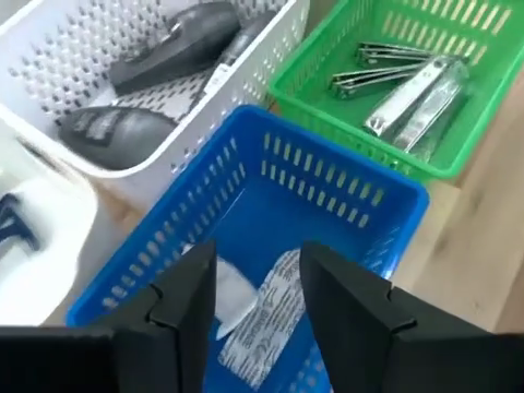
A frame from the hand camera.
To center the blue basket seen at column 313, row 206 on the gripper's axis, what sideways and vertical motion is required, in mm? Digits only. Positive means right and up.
(+45, -27)
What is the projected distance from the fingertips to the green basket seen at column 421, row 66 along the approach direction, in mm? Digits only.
174
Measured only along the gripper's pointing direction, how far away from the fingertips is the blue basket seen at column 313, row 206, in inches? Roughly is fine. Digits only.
5
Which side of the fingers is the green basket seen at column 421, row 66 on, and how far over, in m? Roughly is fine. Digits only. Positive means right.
+0.13
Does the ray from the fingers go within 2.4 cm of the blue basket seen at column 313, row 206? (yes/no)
No.
